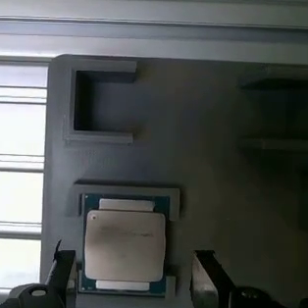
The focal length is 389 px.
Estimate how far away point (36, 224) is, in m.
0.227
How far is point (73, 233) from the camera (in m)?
0.218
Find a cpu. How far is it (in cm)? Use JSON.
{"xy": [124, 244], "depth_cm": 20.4}
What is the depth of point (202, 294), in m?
0.136
